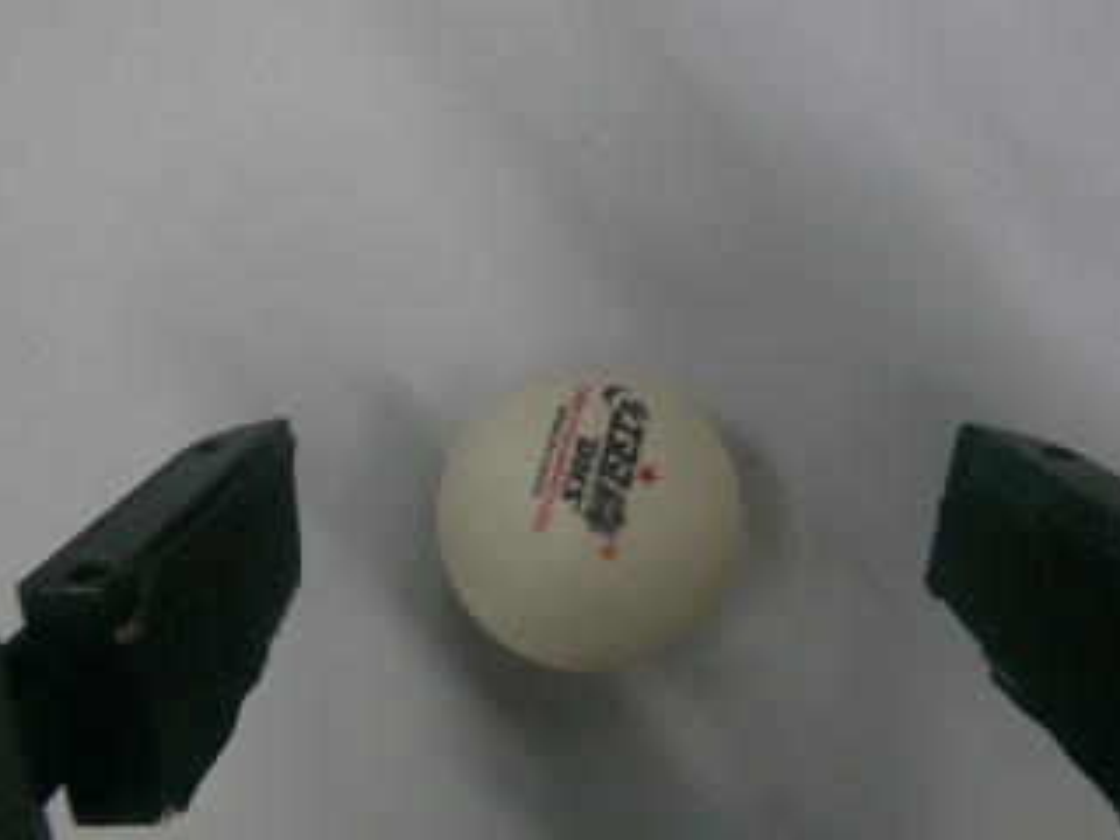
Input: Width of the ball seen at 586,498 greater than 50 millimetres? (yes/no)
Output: no
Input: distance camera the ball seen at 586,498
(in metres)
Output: ~0.083 metres
